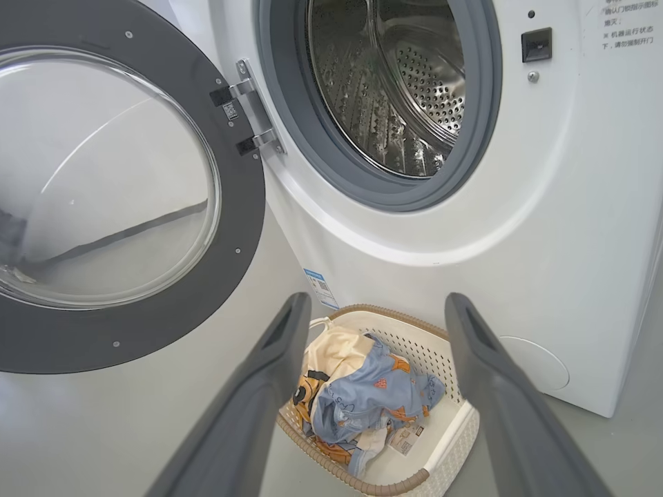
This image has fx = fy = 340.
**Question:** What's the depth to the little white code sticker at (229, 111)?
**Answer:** About 490 millimetres.

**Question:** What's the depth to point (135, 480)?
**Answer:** About 600 millimetres.

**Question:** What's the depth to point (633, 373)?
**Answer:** About 416 millimetres.

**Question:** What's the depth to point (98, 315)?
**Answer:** About 470 millimetres.

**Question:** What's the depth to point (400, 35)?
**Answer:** About 577 millimetres.

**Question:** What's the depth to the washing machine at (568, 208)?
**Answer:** About 262 millimetres.

